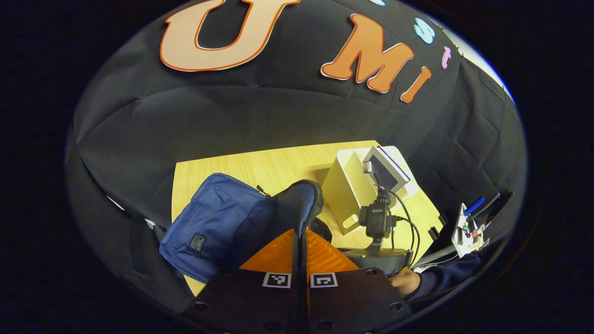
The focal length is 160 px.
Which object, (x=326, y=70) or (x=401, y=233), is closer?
(x=326, y=70)

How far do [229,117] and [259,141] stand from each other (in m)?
0.182

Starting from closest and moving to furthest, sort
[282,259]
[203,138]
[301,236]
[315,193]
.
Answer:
[282,259], [301,236], [315,193], [203,138]

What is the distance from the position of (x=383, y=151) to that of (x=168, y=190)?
83.3 cm

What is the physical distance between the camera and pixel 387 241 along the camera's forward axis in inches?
18.01

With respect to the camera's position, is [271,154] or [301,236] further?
[271,154]

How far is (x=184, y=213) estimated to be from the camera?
28.9 centimetres

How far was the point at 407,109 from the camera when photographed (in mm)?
703

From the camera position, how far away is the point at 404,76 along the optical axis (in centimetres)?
44.3

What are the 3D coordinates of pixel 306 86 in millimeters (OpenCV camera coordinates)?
(30, -280, 413)

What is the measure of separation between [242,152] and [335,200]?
16.67 inches

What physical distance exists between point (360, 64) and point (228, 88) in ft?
1.342

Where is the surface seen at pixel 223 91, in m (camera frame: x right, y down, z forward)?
(-0.199, -0.237, 0.341)

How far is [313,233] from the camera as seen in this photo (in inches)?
4.92

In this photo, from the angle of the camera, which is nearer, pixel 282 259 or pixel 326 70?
pixel 282 259

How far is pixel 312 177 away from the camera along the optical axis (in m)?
0.621

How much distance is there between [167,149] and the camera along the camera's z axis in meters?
0.412

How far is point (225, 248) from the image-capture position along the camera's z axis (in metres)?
0.288

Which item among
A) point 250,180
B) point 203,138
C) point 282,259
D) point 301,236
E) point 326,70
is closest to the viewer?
point 282,259

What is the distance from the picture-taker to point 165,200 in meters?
0.450

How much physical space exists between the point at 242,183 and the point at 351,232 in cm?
41.0

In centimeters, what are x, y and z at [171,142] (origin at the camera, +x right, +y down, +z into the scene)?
(-43.5, -10.0, 40.1)

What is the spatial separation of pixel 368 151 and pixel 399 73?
42.7cm
